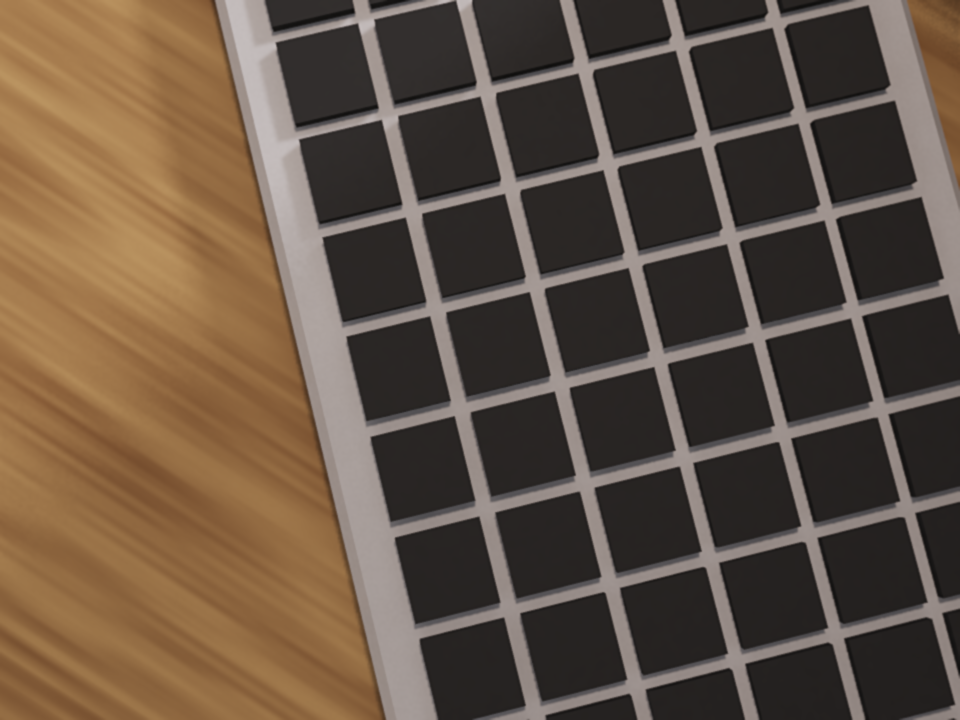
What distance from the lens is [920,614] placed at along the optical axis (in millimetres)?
239

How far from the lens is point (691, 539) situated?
23.6 cm

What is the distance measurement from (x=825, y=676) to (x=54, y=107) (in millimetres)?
184

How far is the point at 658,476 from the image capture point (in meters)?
0.24

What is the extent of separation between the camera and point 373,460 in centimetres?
23.9

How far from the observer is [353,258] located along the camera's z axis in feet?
0.78

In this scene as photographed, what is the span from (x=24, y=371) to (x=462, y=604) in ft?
0.32

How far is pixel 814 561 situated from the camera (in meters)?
0.24

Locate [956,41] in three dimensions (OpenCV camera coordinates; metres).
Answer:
(0.097, -0.065, 0.263)

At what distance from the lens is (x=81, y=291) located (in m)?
0.25

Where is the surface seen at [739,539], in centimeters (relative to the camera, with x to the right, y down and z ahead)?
(4.8, 3.3, 23.7)

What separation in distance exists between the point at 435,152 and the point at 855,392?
3.54 inches

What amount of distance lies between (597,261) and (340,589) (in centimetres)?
8.0

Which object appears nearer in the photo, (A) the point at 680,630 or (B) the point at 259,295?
(A) the point at 680,630

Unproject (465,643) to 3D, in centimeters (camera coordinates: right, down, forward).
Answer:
(-0.3, 5.1, 23.4)

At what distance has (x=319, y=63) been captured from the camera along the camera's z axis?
0.24 metres

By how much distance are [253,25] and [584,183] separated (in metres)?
0.07

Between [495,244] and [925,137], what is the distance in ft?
0.28

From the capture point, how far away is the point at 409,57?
0.795 ft
